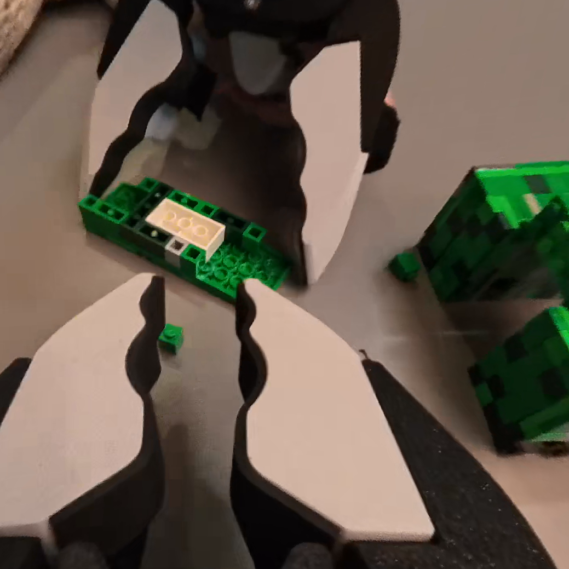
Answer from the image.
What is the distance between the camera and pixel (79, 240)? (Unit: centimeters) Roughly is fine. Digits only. 20
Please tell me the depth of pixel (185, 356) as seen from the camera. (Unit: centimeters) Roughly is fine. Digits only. 17
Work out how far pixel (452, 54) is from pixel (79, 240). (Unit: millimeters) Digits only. 279
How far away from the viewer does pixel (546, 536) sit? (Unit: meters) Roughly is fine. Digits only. 0.16
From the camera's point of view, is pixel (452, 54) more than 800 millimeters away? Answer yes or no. No.
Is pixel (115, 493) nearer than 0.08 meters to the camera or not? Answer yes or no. Yes.
